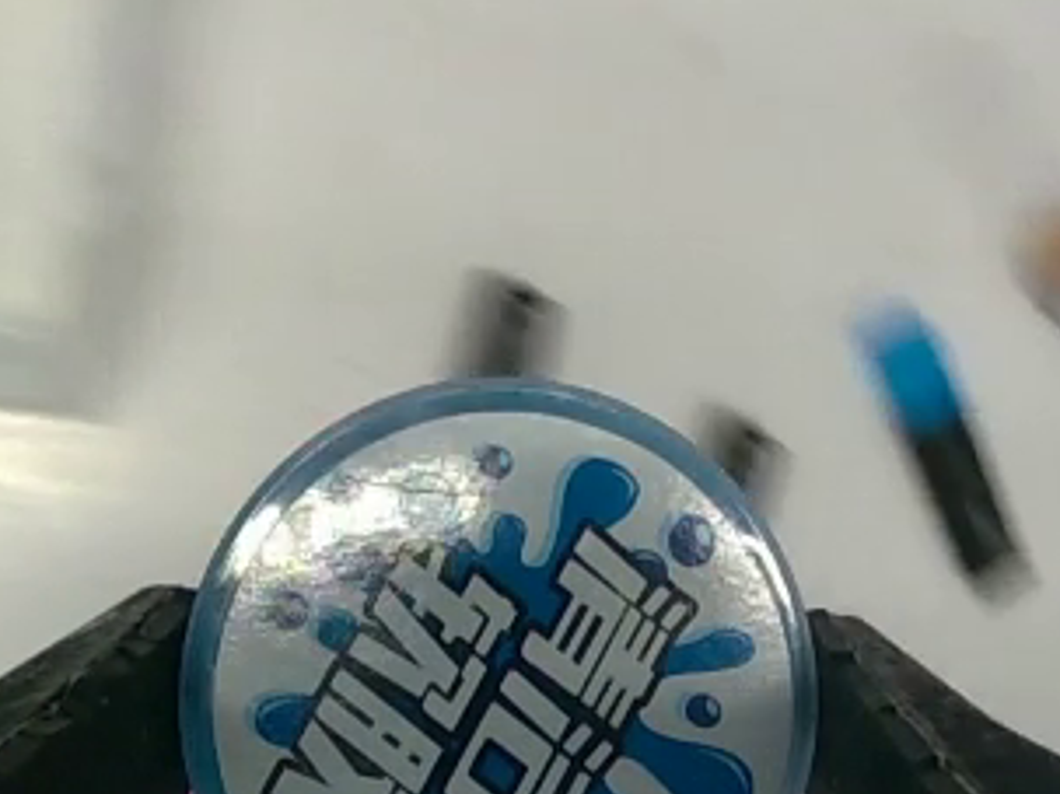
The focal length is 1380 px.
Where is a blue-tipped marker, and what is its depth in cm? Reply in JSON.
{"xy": [911, 365], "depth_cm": 49.0}
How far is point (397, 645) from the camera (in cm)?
12.5
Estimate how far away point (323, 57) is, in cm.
43.8
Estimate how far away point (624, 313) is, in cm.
46.8
